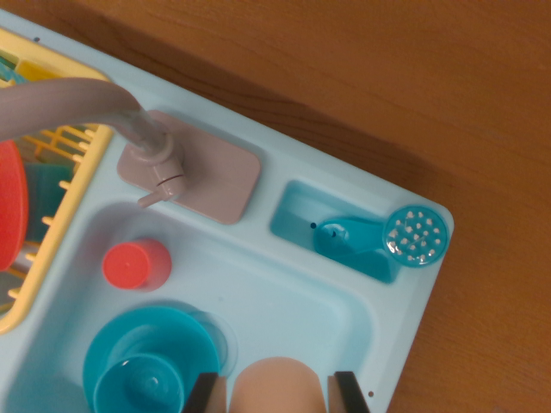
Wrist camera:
Camera distance of the red cup, in centimeters? 35
Camera distance of the teal scoop, in centimeters? 36
Camera distance of the yellow rack, in centimeters? 34
Camera distance of the detergent bottle, in centimeters? 15
Camera distance of the light blue sink, in centimeters? 41
Camera distance of the wooden table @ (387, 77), in centimeters? 46
Need depth of the grey tap from the camera. I need it in centimeters. 29
Determine whether the red cup is wider than 1 centimeter. Yes
